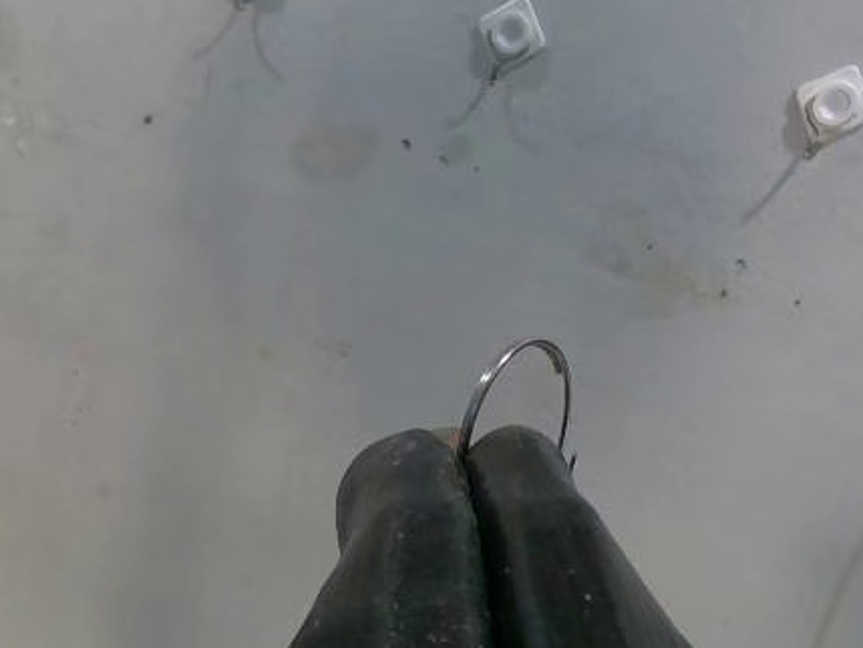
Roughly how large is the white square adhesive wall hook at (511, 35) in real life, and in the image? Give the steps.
Actual span ≈ 4.6 cm
Endpoints: (497, 7), (524, 61)
Apparent span = √((524 - 497)² + (61 - 7)²) = 60 px
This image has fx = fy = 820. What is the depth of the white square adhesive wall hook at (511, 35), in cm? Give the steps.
Depth = focal length · actual span / apparent span = 820 · 4.6 / 60 = 62.9 cm
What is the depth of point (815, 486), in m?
0.661
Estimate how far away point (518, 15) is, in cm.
63.9
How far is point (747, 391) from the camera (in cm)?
65.9
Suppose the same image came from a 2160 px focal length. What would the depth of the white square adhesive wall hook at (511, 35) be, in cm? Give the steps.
Depth = focal length · actual span / apparent span = 2160 · 4.6 / 60 = 165.6 cm
